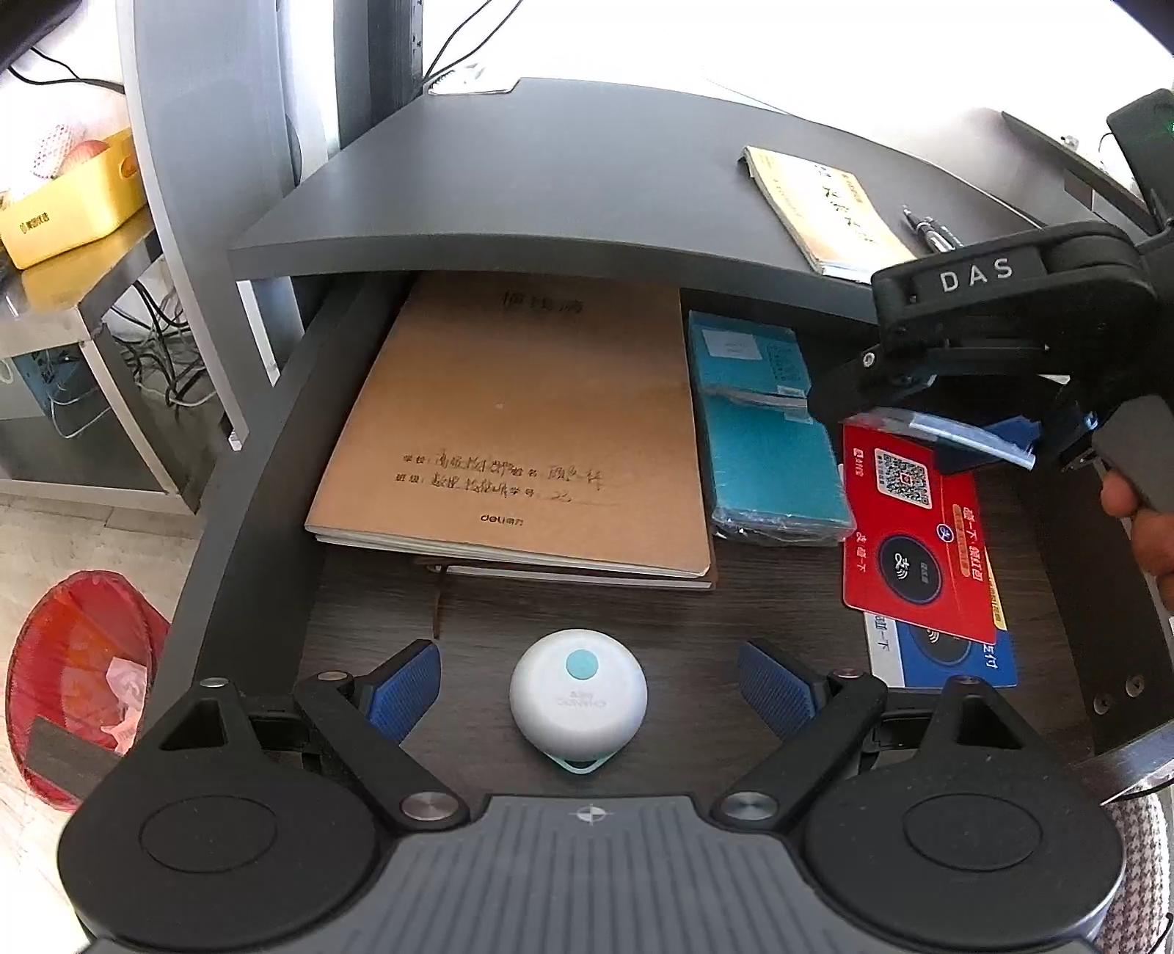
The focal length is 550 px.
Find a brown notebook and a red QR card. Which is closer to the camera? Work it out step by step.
Brown notebook: pixel (514, 426), depth ≈ 29.6 cm
Red QR card: pixel (918, 529), depth ≈ 34.4 cm
Depths: 29.6 < 34.4
Closer to the camera: brown notebook
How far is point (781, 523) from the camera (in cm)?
30.5
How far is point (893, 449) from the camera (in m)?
0.39
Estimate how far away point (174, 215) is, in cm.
42.4
